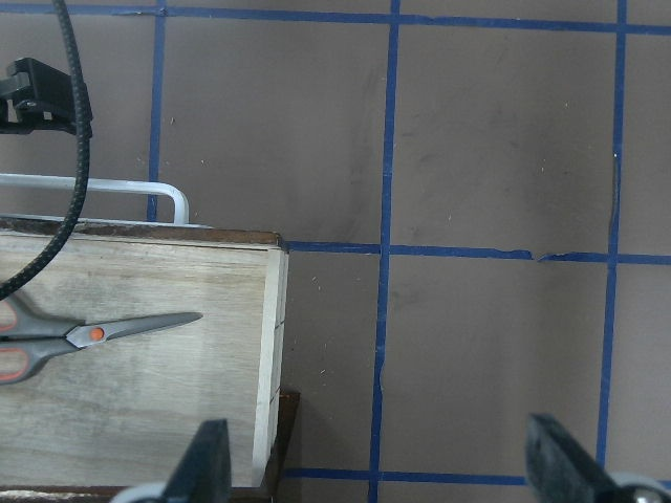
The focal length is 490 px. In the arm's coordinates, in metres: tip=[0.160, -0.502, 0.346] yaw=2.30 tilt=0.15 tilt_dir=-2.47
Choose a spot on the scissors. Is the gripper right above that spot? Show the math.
Scissors: at (31, 337)
Spot straight below the gripper: (350, 323)
Offset right in the picture: about -0.252 m
Offset up in the picture: about 0.008 m, after correcting for the viewing angle (in raw pixels, the point is below the landing spot)
Picture right, in the arm's axes = (cos(yaw), sin(yaw)) = (cos(2.30), sin(2.30)) = (-0.666, 0.746)
Picture up, in the arm's axes = (-sin(yaw), cos(yaw)) = (-0.746, -0.666)
Move = offset right * picture right + offset up * picture up = -0.252 * (-0.666, 0.746) + 0.008 * (-0.746, -0.666) = (0.162, -0.193) m
Target = tip + move = (0.160, -0.502) + (0.162, -0.193) = (0.322, -0.695) m
Length of the move = sqrt(0.162^2 + (-0.193)^2) = 0.252 m
Lined up (within 0.02 m)? 0.252 >= 0.02, so no
